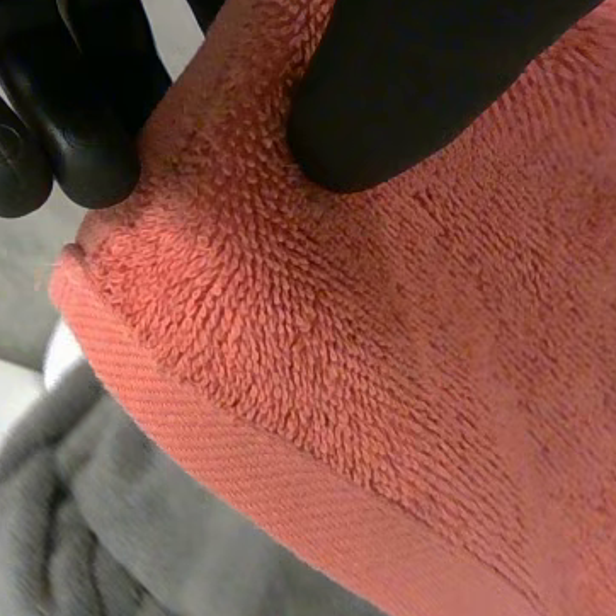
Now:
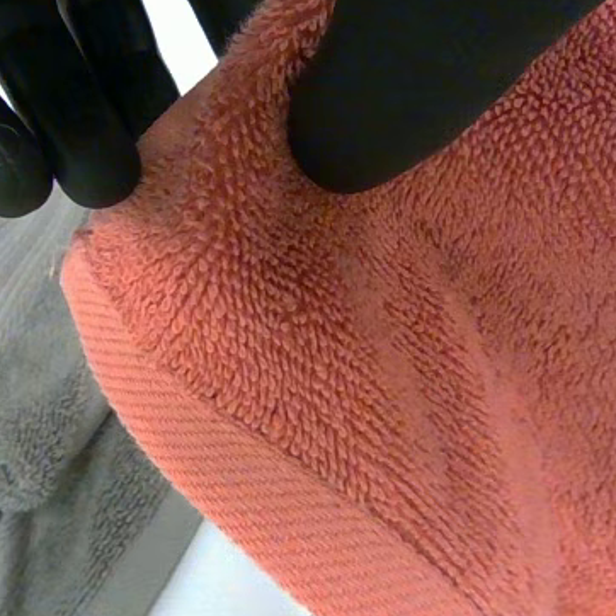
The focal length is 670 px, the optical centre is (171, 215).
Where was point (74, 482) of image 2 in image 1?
out of view
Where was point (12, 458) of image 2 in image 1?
out of view
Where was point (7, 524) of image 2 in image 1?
out of view
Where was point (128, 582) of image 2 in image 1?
out of view
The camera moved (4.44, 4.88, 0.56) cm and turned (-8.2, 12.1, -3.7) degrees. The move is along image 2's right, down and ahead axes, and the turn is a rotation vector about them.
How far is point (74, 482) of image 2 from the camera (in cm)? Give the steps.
In image 1: out of view, so can't triangulate
Depth by eye ~ 25.6 cm
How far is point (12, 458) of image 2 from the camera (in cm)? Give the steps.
In image 1: out of view, so can't triangulate
Depth by eye ~ 26.2 cm
